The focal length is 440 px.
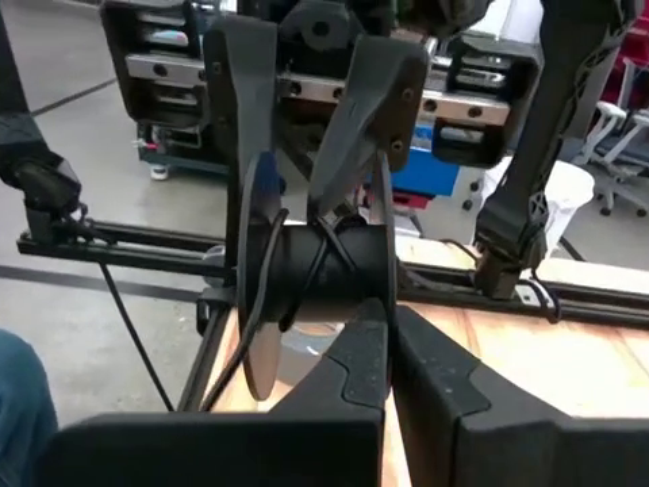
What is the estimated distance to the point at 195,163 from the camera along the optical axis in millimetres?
2498

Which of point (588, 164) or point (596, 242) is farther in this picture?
point (588, 164)

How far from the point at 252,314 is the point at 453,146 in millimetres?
144

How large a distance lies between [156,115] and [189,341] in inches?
55.62

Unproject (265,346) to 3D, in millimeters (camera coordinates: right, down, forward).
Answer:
(-17, 30, 126)

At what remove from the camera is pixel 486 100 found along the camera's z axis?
0.193 meters

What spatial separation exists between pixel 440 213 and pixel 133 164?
6.058ft

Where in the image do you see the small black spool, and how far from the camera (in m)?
(317,264), 0.127 m

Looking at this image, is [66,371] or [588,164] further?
[588,164]

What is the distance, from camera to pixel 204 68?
178mm

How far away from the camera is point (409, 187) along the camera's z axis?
2.043 meters

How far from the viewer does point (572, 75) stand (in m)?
0.435

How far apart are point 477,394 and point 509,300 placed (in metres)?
0.604

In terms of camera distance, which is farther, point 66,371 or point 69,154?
point 69,154

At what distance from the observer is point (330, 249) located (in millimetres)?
129

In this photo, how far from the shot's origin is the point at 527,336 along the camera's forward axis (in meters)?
0.574

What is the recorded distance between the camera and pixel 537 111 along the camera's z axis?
0.475 metres

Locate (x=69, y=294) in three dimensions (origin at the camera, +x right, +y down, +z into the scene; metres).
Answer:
(-0.928, 0.185, 1.631)
